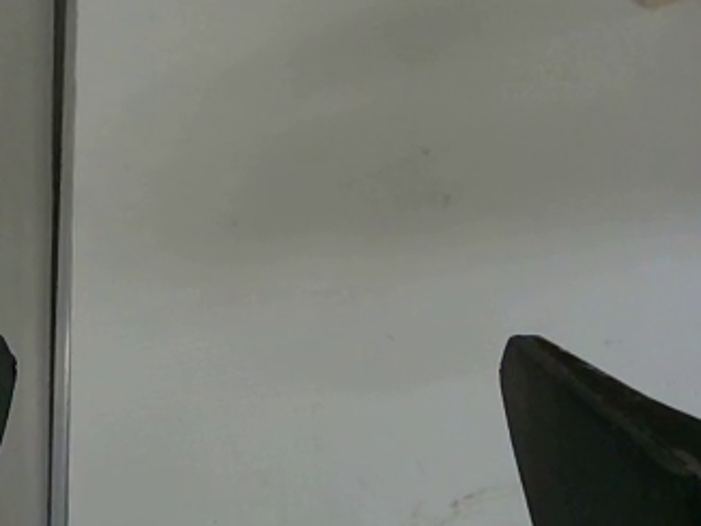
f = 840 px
Taking depth into account, what's the distance between point (347, 241) and point (613, 67)? I need it in m. A rough figure will do. The distance is about 0.13 m.
Point (39, 385) to point (297, 13), how far? I need it in m. A rough figure will do. They're about 0.26 m apart.
Relative to the camera, is point (573, 95) farther off than point (297, 13)? True or false? False.
Point (39, 385) and point (347, 241): which of them is farther from the lens? Point (39, 385) lies farther out.
What's the camera's distance to point (136, 344)? I need it in m. A rough figure will do. That's 0.41 m.
Give the depth of point (671, 196) relative to the camera. I need it in m. A rough figure will do. Point (671, 196) sits about 0.32 m away.
